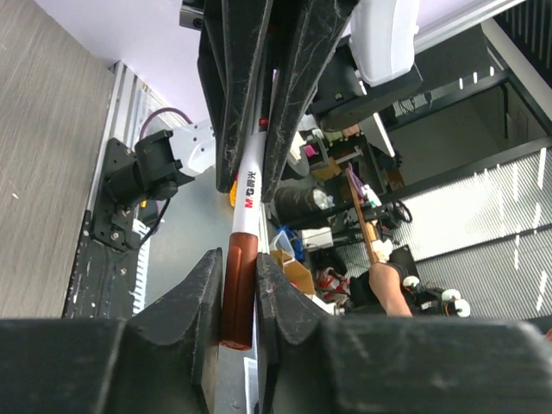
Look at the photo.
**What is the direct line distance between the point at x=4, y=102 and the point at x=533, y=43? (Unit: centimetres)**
460.0 centimetres

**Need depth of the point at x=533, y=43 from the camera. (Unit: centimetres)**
379.9 centimetres

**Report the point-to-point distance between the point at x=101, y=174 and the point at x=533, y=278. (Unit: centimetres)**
380.5 centimetres

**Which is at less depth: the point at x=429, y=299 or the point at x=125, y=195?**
The point at x=125, y=195

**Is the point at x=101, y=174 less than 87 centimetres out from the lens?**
Yes

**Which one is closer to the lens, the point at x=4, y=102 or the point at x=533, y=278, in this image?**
The point at x=4, y=102

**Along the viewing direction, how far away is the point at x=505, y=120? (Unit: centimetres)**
388.9 centimetres

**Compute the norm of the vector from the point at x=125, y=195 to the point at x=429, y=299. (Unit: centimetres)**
90.1 centimetres

